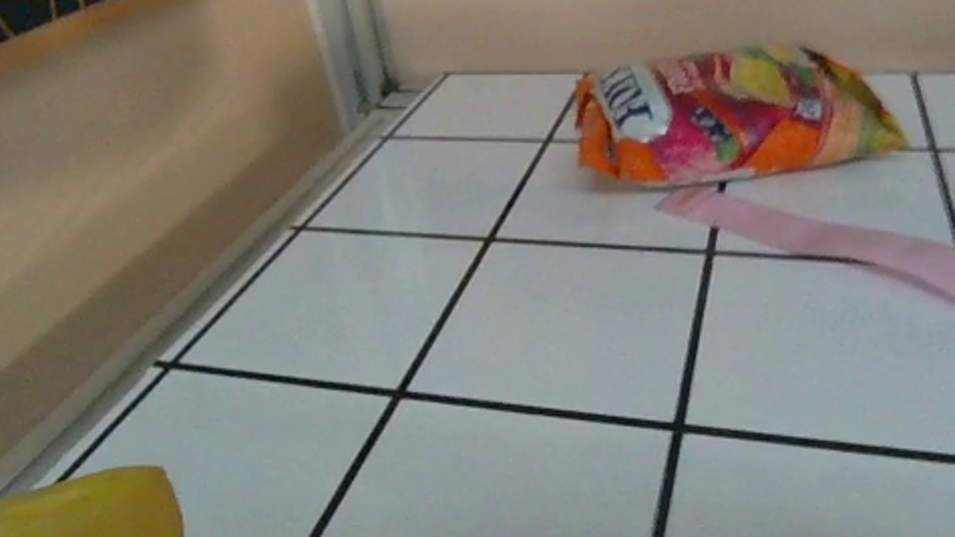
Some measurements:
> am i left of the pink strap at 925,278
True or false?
true
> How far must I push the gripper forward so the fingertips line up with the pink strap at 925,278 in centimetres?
19.6cm
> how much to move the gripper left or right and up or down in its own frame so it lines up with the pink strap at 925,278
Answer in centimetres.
right 13.9cm, then down 8.4cm
